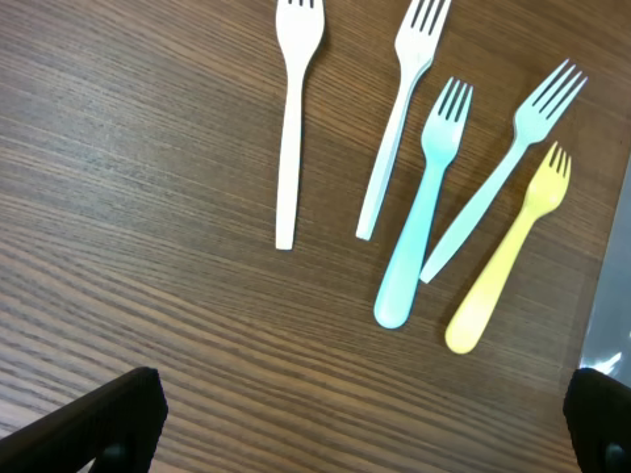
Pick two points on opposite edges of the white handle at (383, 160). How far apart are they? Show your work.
Physical span ≈ 11.0 cm
Edges: (360, 237), (411, 71)
Span in the image = √((411 - 360)² + (237 - 71)²) = 174 px
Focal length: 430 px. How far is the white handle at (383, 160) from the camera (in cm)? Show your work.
Distance = focal length · physical span / span in the image = 430 · 11.0 / 174 = 27.2 cm
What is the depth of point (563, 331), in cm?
29.2
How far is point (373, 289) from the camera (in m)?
0.260
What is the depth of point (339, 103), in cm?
26.3
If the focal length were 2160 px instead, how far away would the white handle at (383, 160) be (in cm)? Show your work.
Distance = focal length · physical span / span in the image = 2160 · 11.0 / 174 = 136.6 cm
